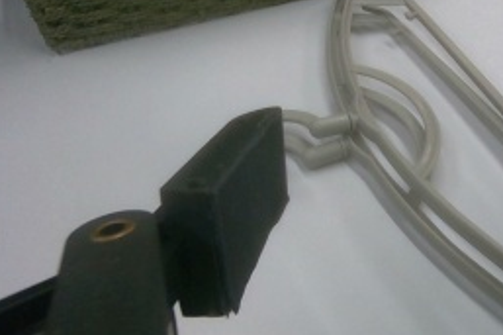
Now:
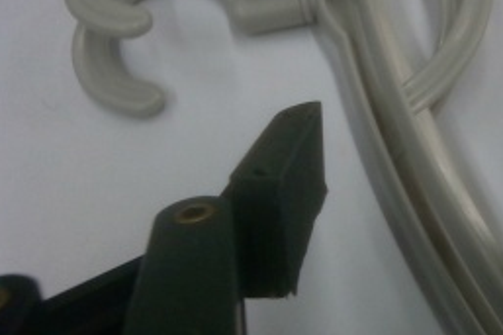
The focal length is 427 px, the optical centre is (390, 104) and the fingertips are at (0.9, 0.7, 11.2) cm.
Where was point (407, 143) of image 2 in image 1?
[422, 196]
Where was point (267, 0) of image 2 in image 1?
[323, 148]
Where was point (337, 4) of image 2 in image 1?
[360, 144]
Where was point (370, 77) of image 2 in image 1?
[388, 177]
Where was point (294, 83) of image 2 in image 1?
[343, 190]
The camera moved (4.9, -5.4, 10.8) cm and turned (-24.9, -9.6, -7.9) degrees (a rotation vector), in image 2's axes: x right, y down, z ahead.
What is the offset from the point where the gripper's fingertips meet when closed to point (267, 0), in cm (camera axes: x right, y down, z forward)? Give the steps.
In image 1: (323, 148)
Lens distortion: small
With the camera's turn undone = (323, 148) rotated by (24.9, 9.6, 7.9) degrees = (402, -48)
Disparity in x = 402 - 267 = 135 px
Pixels from centre = 402 - 390 = 12 px
Depth = (focal length * move right - pixels from centre * move ahead) / disparity = (427 * 4.9 - 12 * 10.8) / 135 = (2092.3 - 129.6) / 135 = 1962.7 / 135 = 14.5 cm
Right of the camera = (x - centre x) * depth / focal length = (267 - 390) * 14.5 / 427 = -4.2 cm
Down from the camera = (y - centre y) * depth / focal length = (0 - 104) * 14.5 / 427 = -3.5 cm
From the fingertips = (right, down, depth) - fingertips = (-4.2, -3.5, 14.5) - (0.9, 0.7, 11.2) = (-5.1, -4.2, 3.3) cm
Between the fingers? no
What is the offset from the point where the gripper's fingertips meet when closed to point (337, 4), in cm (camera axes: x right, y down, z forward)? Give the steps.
In image 1: (360, 144)
Lens distortion: small
With the camera's turn undone = (360, 144) rotated by (24.9, 9.6, 7.9) degrees = (441, -47)
Disparity in x = 441 - 337 = 104 px
Pixels from centre = 441 - 390 = 51 px
Depth = (focal length * move right - pixels from centre * move ahead) / disparity = (427 * 4.9 - 51 * 10.8) / 104 = (2092.3 - 550.8) / 104 = 1541.5 / 104 = 14.8 cm
Right of the camera = (x - centre x) * depth / focal length = (337 - 390) * 14.8 / 427 = -1.8 cm
Down from the camera = (y - centre y) * depth / focal length = (4 - 104) * 14.8 / 427 = -3.5 cm
From the fingertips = (right, down, depth) - fingertips = (-1.8, -3.5, 14.8) - (0.9, 0.7, 11.2) = (-2.7, -4.2, 3.6) cm
Between the fingers? no
